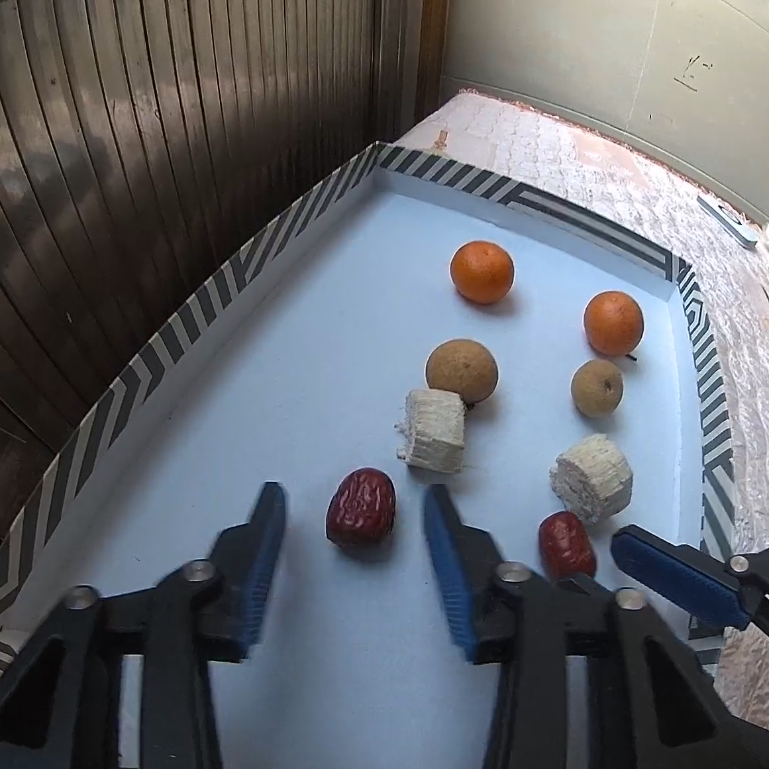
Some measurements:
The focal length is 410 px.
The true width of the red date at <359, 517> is 0.8 in.
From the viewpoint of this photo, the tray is 6.7 in away.
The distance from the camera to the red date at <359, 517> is 4.7 in.
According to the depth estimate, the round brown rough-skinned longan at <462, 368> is 5.6 in from the camera.
